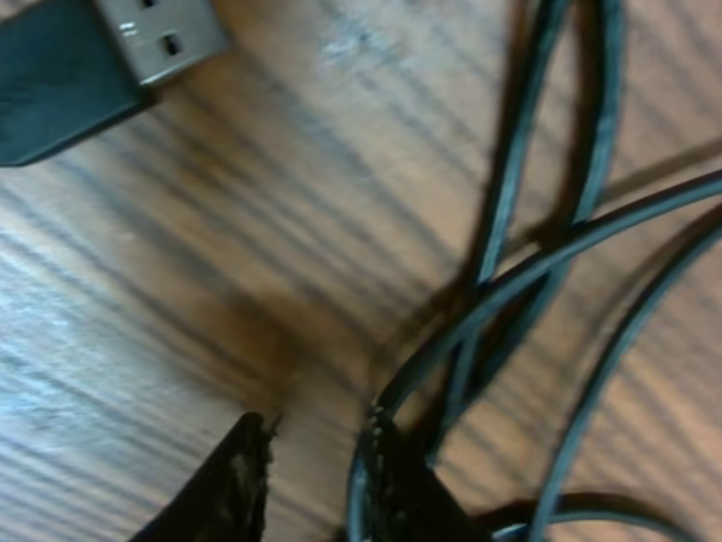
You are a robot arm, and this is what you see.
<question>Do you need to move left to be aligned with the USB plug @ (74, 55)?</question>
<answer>yes</answer>
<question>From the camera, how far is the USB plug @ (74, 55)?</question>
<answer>~6.0 cm</answer>
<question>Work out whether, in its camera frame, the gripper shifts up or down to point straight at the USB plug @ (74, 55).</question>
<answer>up</answer>
